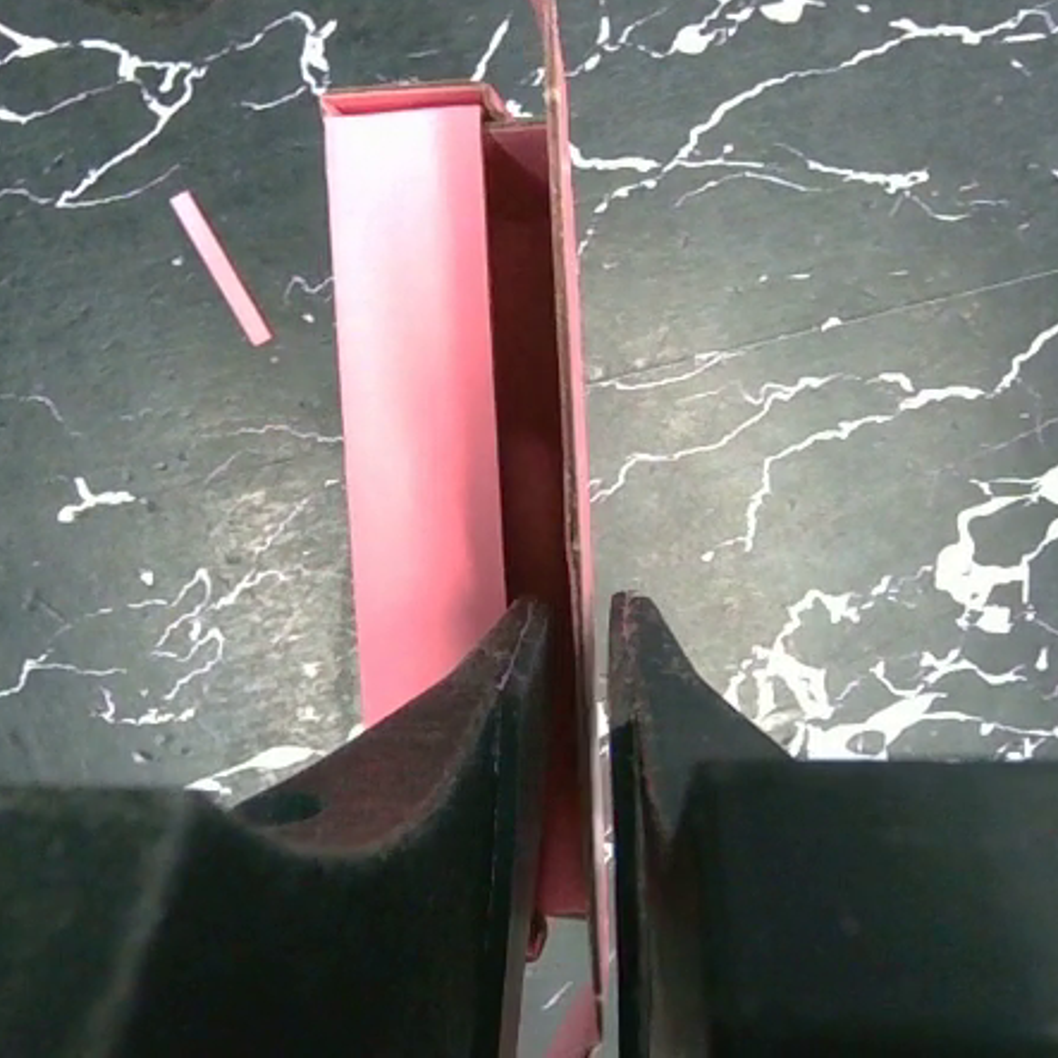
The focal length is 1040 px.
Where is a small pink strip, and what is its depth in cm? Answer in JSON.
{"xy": [244, 306], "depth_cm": 22.0}
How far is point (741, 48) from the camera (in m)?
0.23
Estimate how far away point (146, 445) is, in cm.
22.2
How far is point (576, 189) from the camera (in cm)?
22.6
